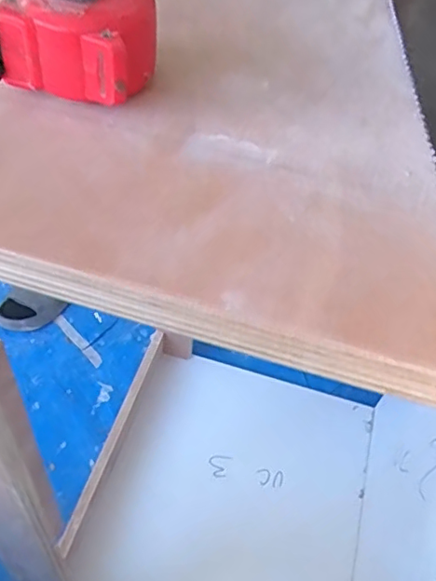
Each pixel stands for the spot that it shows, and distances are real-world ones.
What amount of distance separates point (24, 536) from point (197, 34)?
45.0 cm

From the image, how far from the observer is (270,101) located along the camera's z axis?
0.886 feet

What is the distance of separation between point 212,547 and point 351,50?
0.906 m

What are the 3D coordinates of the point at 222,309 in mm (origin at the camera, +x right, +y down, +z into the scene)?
(1, 6, 184)

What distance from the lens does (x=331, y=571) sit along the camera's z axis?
3.150 feet

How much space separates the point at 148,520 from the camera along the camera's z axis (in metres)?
0.979

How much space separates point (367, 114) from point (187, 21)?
11.5 cm

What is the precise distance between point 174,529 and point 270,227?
2.969ft

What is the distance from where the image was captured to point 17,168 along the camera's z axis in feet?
0.732

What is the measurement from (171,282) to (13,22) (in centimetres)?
13.2

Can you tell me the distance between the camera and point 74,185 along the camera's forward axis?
8.60 inches

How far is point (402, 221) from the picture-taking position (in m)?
0.223

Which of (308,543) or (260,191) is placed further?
(308,543)

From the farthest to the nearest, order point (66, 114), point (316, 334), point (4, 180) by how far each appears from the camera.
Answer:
point (66, 114), point (4, 180), point (316, 334)

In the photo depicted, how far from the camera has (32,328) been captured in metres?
1.194

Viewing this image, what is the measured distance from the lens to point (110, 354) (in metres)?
1.183

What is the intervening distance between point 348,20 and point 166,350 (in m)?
0.880

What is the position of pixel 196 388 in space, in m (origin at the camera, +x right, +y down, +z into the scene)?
(-0.045, 0.201, 1.119)

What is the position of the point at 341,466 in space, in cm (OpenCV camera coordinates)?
(23.3, 33.3, 104.2)

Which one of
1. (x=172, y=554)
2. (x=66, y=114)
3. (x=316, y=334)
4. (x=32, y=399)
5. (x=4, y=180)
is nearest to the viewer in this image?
(x=316, y=334)

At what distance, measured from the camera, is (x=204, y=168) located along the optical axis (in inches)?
9.13

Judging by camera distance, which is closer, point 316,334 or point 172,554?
point 316,334

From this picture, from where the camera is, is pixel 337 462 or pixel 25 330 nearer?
pixel 337 462
